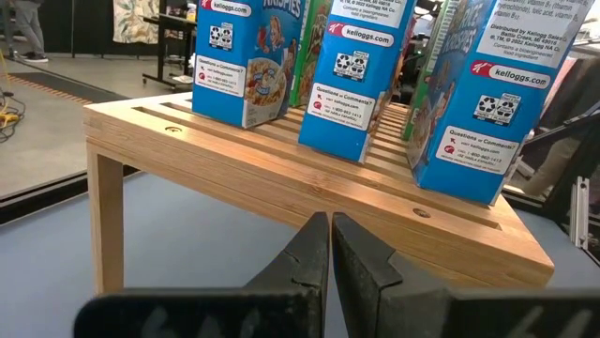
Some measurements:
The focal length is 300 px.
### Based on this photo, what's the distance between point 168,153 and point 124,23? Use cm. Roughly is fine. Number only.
639

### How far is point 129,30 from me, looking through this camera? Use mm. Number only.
5305

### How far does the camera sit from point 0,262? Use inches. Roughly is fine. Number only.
10

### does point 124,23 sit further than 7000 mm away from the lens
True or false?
false

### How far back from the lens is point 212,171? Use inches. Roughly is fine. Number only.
6

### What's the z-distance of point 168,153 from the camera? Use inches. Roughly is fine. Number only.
6

